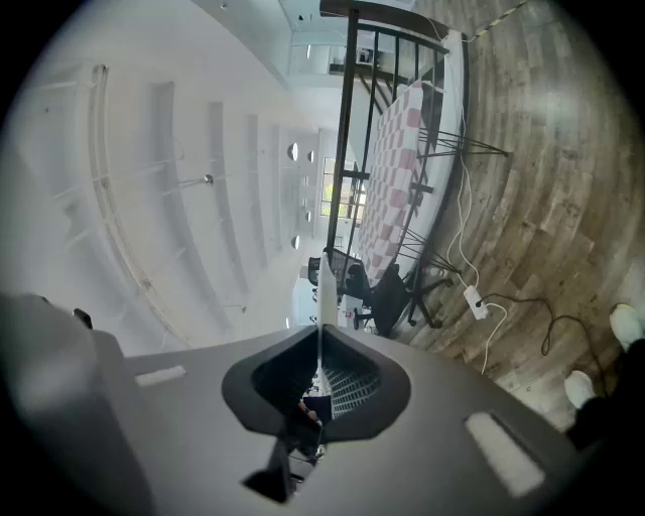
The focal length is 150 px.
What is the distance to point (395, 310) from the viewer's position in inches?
44.06
